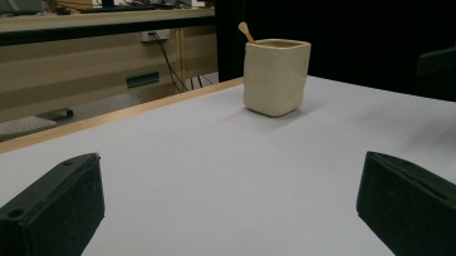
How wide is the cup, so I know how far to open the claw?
The physical width of the cup comes out to 9.7 centimetres.
